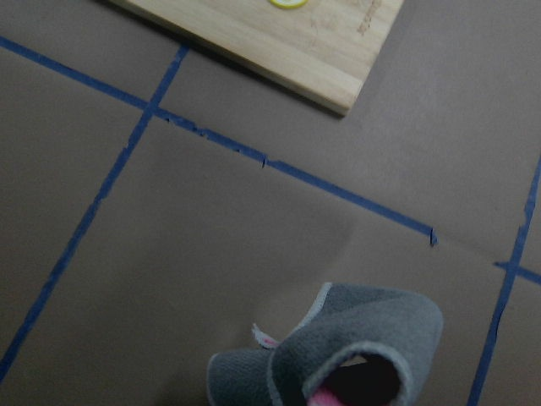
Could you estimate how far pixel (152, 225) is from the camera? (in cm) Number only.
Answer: 36.6
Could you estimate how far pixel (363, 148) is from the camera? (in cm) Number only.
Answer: 40.0
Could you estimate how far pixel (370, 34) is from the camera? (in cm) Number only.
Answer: 41.3
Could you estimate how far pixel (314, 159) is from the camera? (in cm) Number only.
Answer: 39.3
